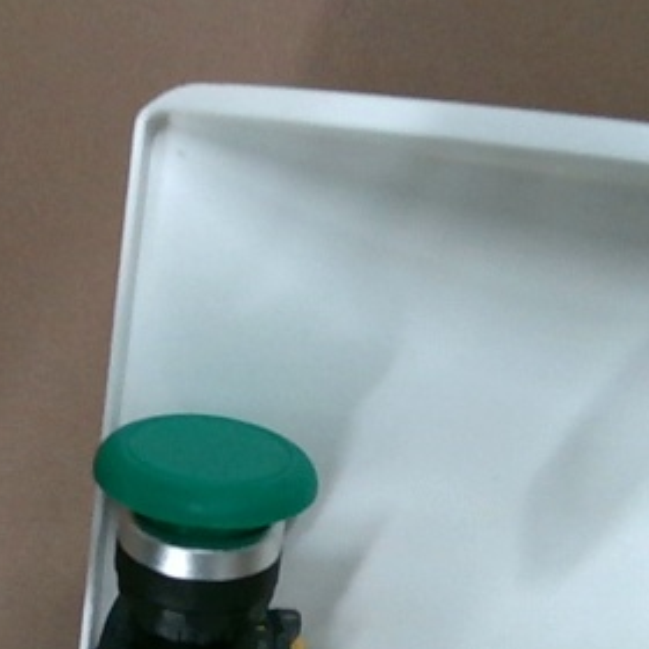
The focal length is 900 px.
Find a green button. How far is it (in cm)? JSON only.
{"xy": [221, 476], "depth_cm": 14.5}
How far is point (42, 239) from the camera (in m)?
0.248
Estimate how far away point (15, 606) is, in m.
0.275
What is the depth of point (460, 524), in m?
0.175
